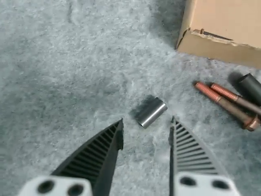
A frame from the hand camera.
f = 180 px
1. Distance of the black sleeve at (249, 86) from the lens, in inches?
7.6 in from the camera.
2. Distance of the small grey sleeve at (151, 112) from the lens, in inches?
7.6 in from the camera.
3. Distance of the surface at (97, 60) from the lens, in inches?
8.4 in from the camera.
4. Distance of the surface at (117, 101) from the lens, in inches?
8.1 in from the camera.
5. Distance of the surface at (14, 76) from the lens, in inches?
8.5 in from the camera.
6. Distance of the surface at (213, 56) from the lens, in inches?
8.0 in from the camera.
